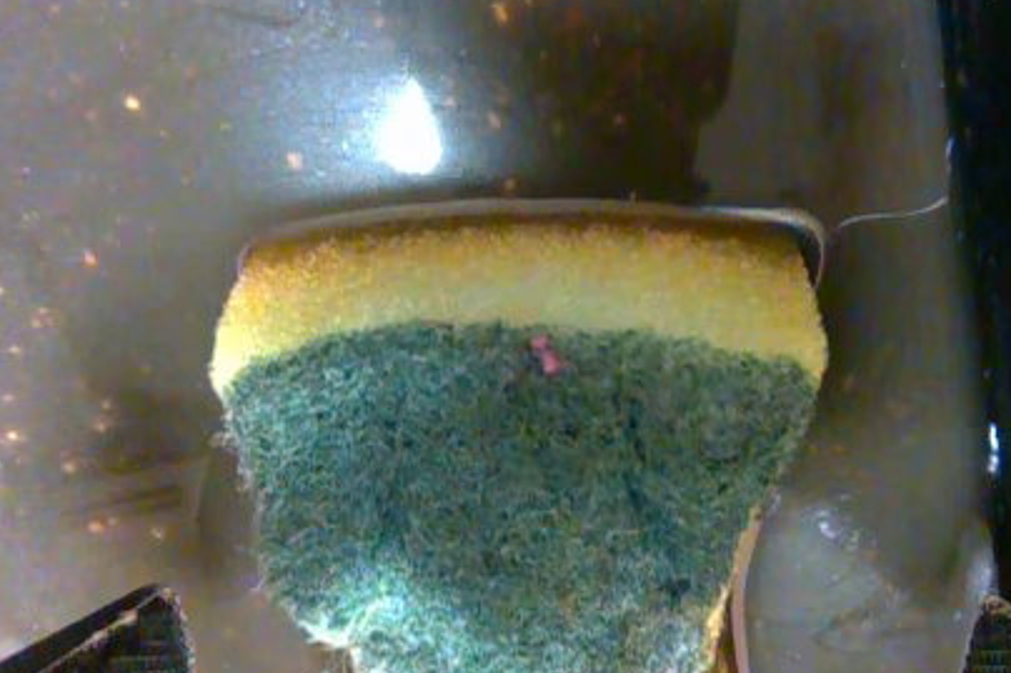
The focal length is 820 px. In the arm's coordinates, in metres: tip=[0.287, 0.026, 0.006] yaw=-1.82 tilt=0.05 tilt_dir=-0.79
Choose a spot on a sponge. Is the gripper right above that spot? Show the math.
Sponge: at (519, 461)
Going straight down, the gripper lands at: (571, 632)
Error right in the image ≈ -0.005 m
Error up in the image ≈ 0.029 m
Image right, in the arm's axes = (cos(yaw), sin(yaw)) = (cos(-1.82), sin(-1.82)) = (-0.247, -0.969)
Image up, in the arm's axes = (-sin(yaw), cos(yaw)) = (0.969, -0.247)
Move = error right · image right + error up · image up = -0.005 · (-0.247, -0.969) + 0.029 · (0.969, -0.247) = (0.029, -0.002) m
New position = tip + move = (0.287, 0.026) + (0.029, -0.002) = (0.316, 0.024) m
Distance to move = √(0.029² + (-0.002)²) = 0.029 m
Lined up (within 0.02 m)? 0.029 ≥ 0.02, so no
